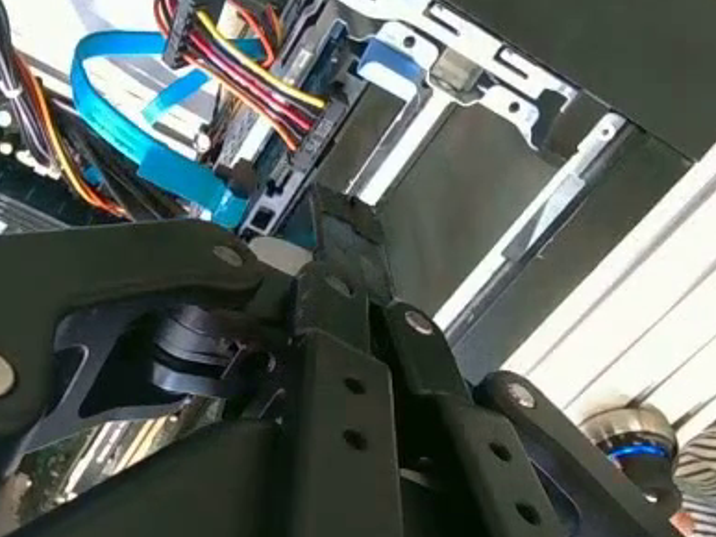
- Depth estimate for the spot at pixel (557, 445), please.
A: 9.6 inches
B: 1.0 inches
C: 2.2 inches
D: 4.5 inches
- D
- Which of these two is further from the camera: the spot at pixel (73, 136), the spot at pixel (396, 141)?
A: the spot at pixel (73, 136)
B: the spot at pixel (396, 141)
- A
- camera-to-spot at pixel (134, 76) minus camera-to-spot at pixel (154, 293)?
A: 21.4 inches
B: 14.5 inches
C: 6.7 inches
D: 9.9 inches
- D
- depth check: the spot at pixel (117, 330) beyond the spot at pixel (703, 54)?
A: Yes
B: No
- B
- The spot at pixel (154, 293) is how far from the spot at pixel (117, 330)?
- 0.3 inches
